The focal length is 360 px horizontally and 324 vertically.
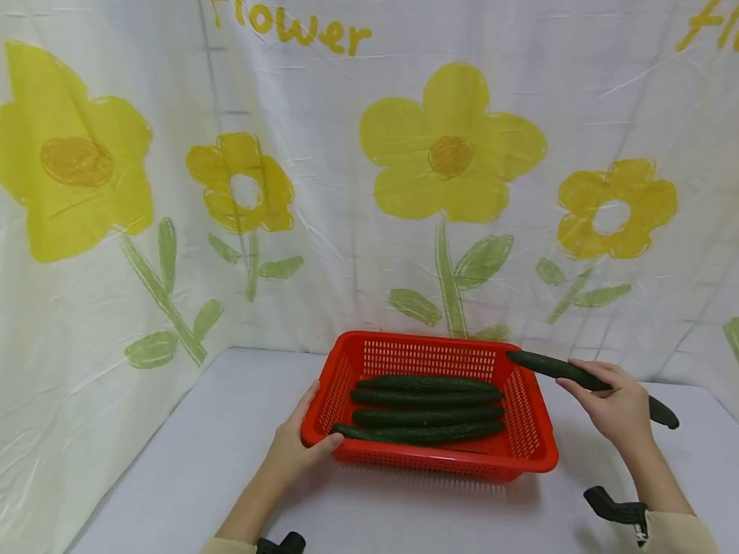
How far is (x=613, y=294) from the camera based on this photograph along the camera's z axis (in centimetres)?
62.2

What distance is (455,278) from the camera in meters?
0.667

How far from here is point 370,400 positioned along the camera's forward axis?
2.108 ft

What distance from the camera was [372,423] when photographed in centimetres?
59.8

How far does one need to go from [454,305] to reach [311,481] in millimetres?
401

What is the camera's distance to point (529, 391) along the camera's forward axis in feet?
1.854

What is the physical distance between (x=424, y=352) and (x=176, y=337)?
0.429 metres

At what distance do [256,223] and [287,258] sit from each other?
8.8cm

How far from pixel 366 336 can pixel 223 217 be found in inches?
13.63

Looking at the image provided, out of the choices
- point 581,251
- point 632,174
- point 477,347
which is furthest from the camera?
point 477,347

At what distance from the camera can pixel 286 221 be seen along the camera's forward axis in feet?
2.045

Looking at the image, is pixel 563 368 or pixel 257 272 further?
pixel 257 272

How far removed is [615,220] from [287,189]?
519 mm

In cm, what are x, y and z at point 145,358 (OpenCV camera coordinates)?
(-32.4, 13.1, 54.2)

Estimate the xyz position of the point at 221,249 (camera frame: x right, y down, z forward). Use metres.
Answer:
(-0.262, -0.055, 0.659)

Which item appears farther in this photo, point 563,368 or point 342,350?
point 342,350

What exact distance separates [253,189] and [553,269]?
0.525m

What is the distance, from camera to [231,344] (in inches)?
31.16

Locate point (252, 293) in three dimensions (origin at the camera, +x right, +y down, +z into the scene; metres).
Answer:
(-0.224, 0.035, 0.709)

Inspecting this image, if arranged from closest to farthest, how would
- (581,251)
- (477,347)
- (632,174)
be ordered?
(632,174) < (581,251) < (477,347)

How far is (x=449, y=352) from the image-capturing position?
0.681m

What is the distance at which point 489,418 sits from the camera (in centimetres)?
61.5

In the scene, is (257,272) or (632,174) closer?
(632,174)
